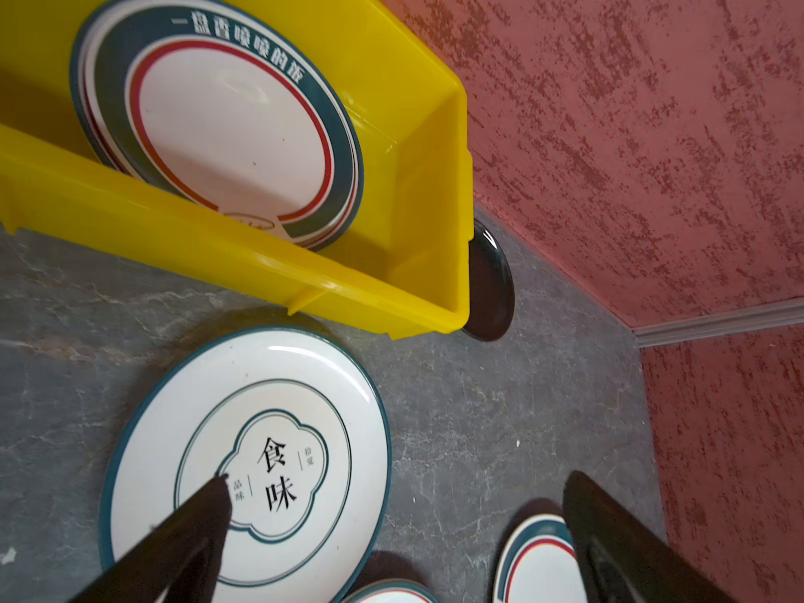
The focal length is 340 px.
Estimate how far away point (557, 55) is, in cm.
33.4
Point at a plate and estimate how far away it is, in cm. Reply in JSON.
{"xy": [265, 411], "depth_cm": 23.8}
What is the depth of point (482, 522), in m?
0.345
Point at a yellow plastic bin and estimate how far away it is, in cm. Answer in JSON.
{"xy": [7, 160], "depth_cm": 11.9}
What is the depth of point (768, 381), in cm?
63.3
